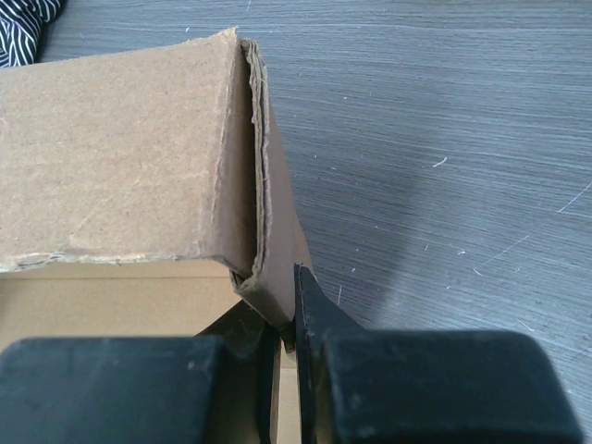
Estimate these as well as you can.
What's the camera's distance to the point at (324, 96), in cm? About 33.2 centimeters.
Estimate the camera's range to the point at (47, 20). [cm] About 50.5 centimeters.
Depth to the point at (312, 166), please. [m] About 0.333 meters.
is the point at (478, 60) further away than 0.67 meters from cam No.
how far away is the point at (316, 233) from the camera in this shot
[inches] About 12.9 inches.
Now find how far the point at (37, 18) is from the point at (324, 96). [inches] About 17.6 inches.
